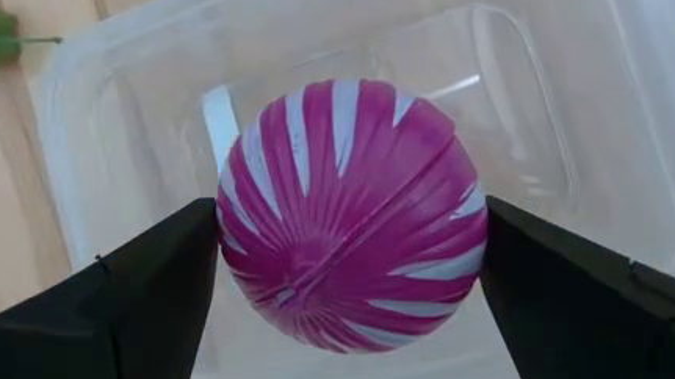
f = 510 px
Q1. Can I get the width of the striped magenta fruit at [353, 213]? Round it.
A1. Around 5 centimeters.

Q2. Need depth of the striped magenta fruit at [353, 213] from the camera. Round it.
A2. Around 9 centimeters.

